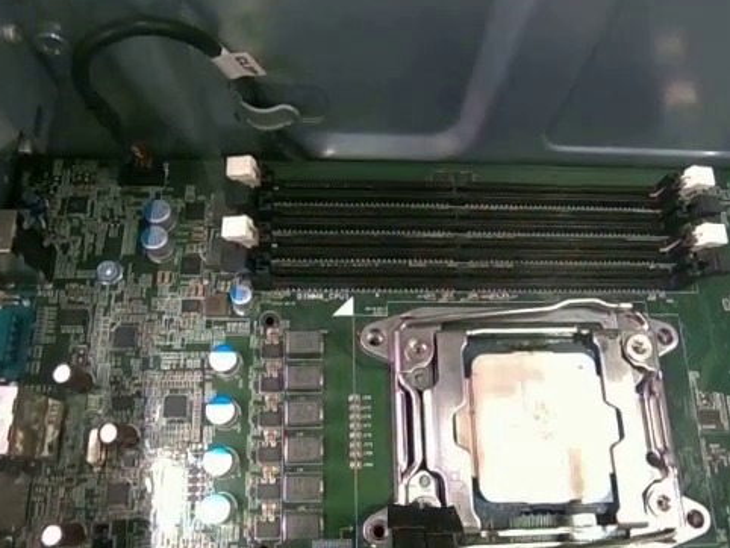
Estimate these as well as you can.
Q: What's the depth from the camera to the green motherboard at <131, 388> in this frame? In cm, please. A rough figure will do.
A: Estimated at 18 cm.
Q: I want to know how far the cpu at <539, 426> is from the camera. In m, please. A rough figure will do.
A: It's about 0.17 m away.
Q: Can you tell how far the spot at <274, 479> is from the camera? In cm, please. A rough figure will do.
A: About 17 cm.
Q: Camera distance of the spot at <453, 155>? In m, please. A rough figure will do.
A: It's about 0.21 m away.
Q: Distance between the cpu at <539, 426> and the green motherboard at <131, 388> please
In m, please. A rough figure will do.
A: Straight line: 0.12 m.
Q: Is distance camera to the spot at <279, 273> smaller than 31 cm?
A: yes
